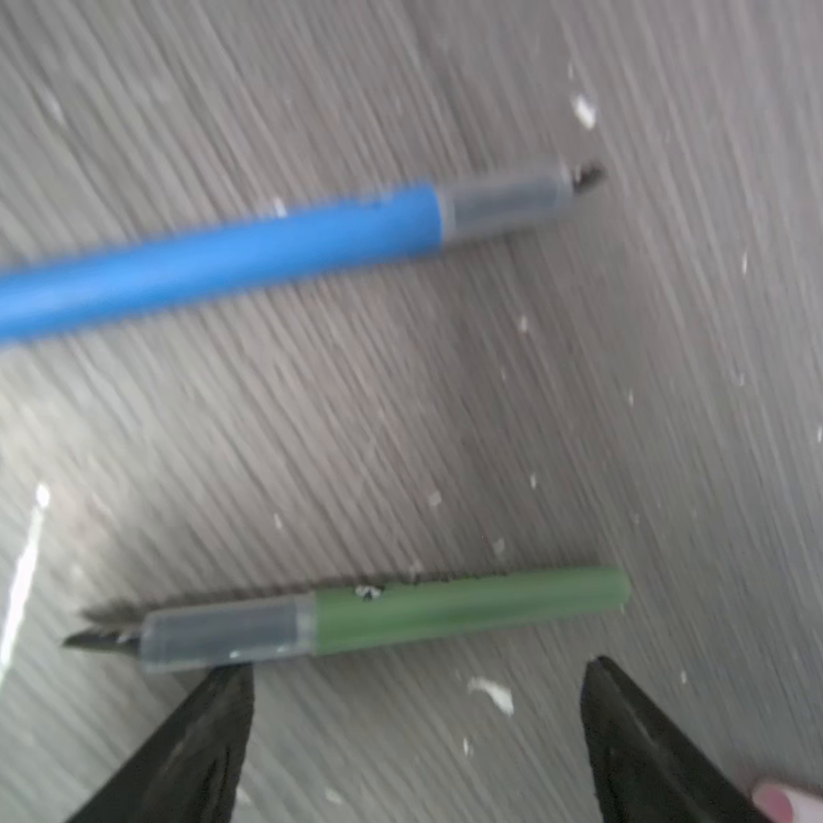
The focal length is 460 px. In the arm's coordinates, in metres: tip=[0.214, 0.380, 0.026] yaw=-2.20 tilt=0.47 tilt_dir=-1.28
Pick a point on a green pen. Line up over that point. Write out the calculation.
Green pen: at (431, 613)
Where the gripper would land: (400, 649)
Offset right in the image ≈ 0.007 m
Offset up in the image ≈ 0.007 m
Image right, in the arm's axes = (cos(yaw), sin(yaw)) = (cos(-2.20), sin(-2.20)) = (-0.589, -0.808)
Image up, in the arm's axes = (-sin(yaw), cos(yaw)) = (0.808, -0.589)
Move = offset right × image right + offset up × image up = 0.007 × (-0.589, -0.808) + 0.007 × (0.808, -0.589) = (0.002, -0.010) m
Goal = tip + move = (0.214, 0.380) + (0.002, -0.010) = (0.216, 0.370) m
Distance to move = √(0.002² + (-0.010)²) = 0.010 m
Lined up before moving (within 0.02 m)? 0.010 < 0.02, so yes
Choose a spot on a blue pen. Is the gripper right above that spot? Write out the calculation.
Blue pen: at (218, 256)
Where the gripper would land: (400, 649)
Offset right in the image ≈ -0.034 m
Offset up in the image ≈ 0.078 m
Image right, in the arm's axes = (cos(yaw), sin(yaw)) = (cos(-2.20), sin(-2.20)) = (-0.589, -0.808)
Image up, in the arm's axes = (-sin(yaw), cos(yaw)) = (0.808, -0.589)
Move = offset right × image right + offset up × image up = -0.034 × (-0.589, -0.808) + 0.078 × (0.808, -0.589) = (0.083, -0.018) m
Goal = tip + move = (0.214, 0.380) + (0.083, -0.018) = (0.297, 0.362) m
Distance to move = √(0.083² + (-0.018)²) = 0.085 m
Lined up (within 0.02 m)? 0.085 ≥ 0.02, so no
